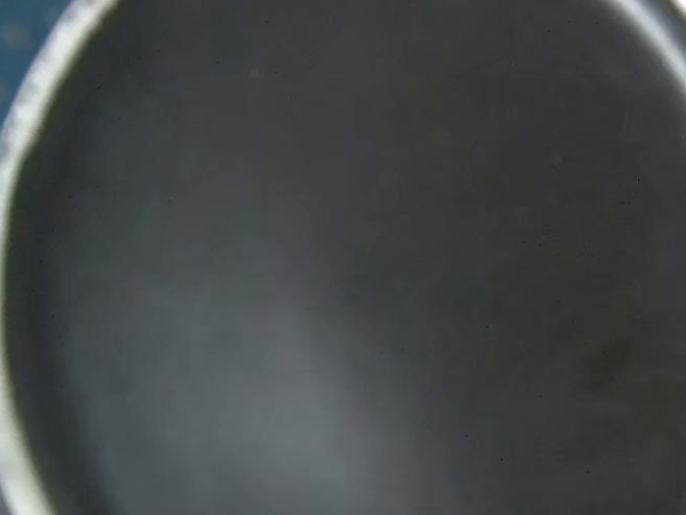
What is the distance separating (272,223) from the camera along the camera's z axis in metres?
0.071

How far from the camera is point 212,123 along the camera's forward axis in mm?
73

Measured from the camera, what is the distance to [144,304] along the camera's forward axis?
7.5 cm

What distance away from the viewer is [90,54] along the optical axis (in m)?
0.077

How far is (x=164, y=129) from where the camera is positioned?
75 mm

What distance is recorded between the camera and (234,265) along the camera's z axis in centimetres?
7.2

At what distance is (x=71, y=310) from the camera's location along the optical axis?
7.7 cm

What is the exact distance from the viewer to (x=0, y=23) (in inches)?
3.72

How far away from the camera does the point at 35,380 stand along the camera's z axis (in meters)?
0.078
